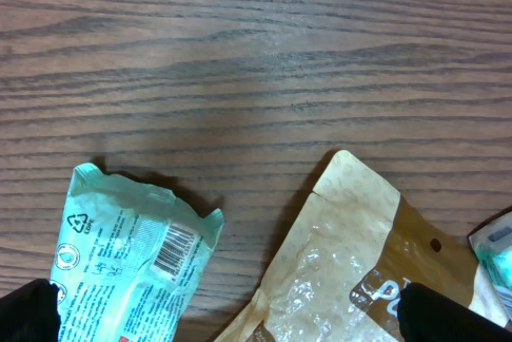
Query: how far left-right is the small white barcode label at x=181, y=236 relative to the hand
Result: left 2.7 cm
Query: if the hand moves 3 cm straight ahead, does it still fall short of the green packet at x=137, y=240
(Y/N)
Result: Y
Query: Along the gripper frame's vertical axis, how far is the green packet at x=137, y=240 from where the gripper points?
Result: down 2.7 cm
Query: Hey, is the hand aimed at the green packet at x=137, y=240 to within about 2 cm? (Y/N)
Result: N
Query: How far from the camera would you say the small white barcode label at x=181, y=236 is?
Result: 16.8 cm
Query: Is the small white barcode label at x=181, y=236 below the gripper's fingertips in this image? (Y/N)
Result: N
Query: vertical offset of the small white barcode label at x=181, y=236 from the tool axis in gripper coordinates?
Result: down 2.7 cm
